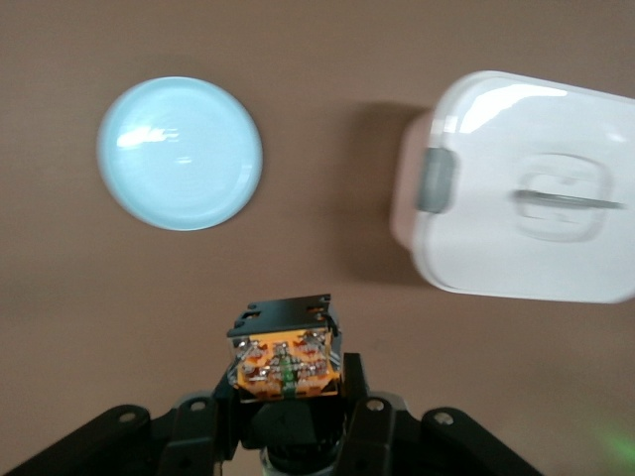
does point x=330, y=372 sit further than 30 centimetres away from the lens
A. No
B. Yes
A.
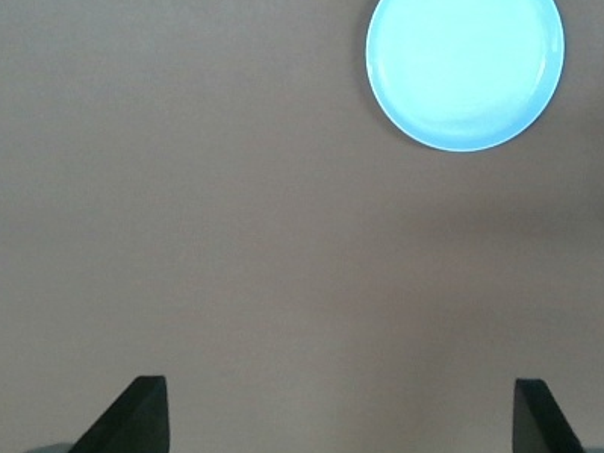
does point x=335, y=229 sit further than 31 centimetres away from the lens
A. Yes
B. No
A.
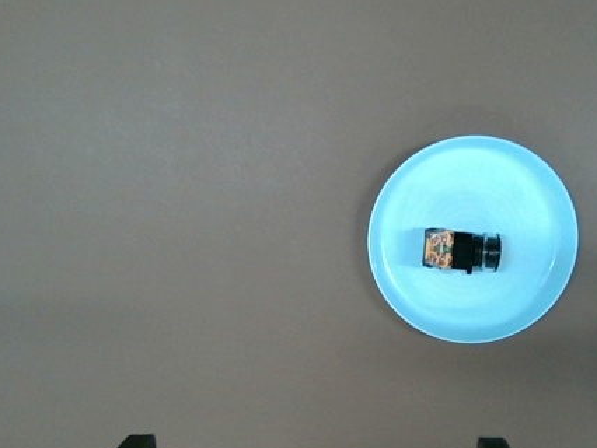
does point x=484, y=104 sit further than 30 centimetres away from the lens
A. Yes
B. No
A.
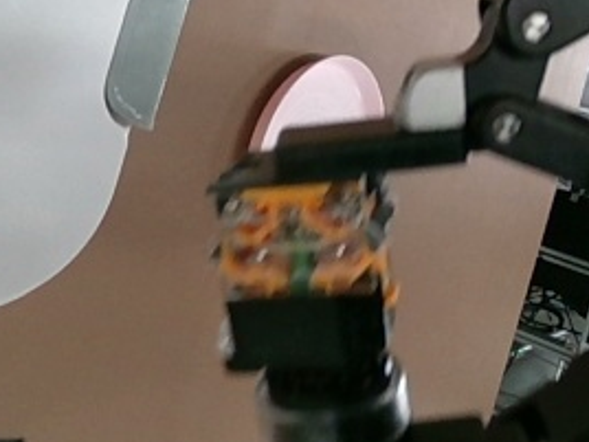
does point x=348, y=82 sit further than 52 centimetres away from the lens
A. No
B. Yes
B.
